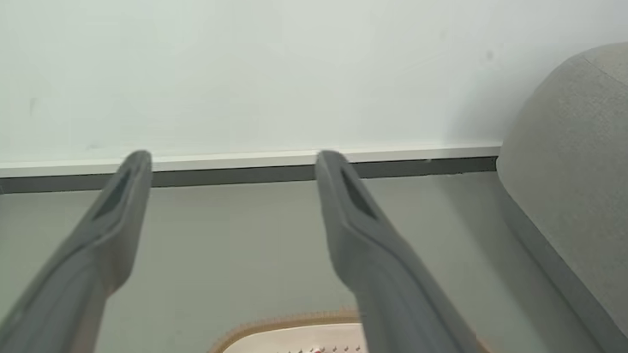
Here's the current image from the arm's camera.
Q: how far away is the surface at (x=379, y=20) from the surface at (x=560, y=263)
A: about 42.0 cm
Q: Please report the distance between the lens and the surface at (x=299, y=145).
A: about 75.5 cm
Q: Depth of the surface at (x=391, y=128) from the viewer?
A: about 77.8 cm
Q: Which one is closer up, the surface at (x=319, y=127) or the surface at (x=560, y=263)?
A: the surface at (x=560, y=263)
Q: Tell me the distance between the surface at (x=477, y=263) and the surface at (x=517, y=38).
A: about 36.9 cm
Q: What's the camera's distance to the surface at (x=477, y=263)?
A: about 72.5 cm
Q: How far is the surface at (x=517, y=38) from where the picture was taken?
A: about 72.4 cm
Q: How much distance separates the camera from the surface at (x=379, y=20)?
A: about 64.6 cm
